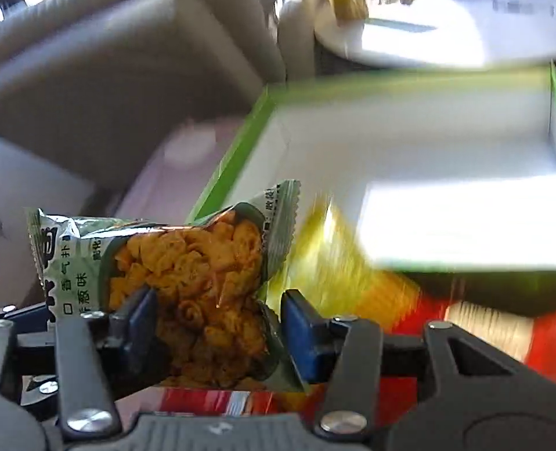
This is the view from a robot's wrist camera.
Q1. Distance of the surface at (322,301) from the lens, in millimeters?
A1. 205 millimeters.

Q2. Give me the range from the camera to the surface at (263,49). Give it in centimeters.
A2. 70.6 centimeters.

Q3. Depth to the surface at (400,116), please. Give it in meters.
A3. 0.373 meters.

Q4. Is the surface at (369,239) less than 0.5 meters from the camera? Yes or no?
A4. Yes.

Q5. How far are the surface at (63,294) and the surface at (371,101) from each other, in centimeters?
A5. 30.9 centimeters.

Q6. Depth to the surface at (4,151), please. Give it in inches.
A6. 41.4 inches.

